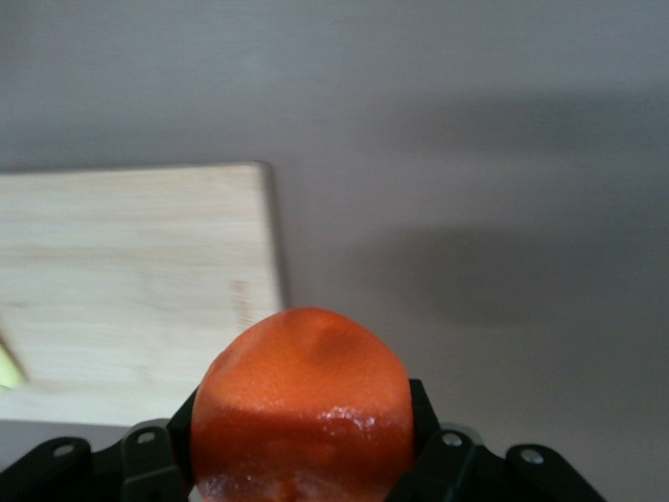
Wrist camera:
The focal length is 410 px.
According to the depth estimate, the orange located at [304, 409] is 11.6 centimetres from the camera.
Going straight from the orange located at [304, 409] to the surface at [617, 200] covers 25.1 centimetres.
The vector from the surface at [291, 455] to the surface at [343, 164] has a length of 19.6 centimetres.
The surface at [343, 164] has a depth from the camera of 27.0 centimetres.
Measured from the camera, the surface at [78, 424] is 39.9 centimetres away.
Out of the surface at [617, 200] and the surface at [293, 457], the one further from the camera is the surface at [617, 200].
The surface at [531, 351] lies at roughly 31.0 centimetres from the camera.
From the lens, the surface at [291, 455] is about 11.4 centimetres away.
